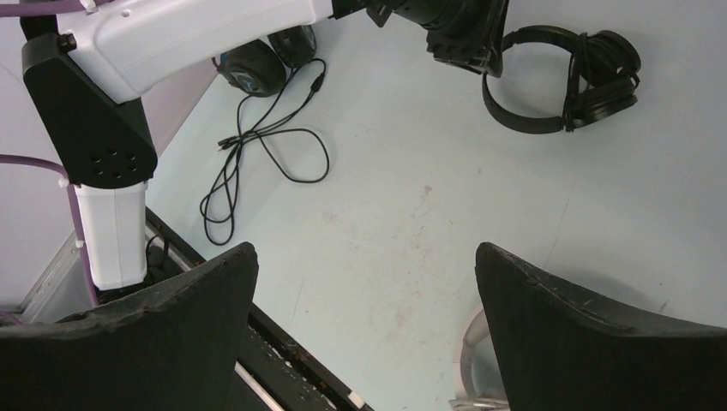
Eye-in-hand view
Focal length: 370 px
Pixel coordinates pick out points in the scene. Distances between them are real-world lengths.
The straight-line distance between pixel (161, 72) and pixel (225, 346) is 23 cm.
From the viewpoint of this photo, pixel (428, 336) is 44 cm away.
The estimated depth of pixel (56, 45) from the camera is 23 cm.
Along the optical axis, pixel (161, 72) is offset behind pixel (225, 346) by 15 cm.
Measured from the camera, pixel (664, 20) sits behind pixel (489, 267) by 33 cm.
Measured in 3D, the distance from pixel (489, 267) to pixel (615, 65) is 40 cm.
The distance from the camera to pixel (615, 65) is 41 cm.
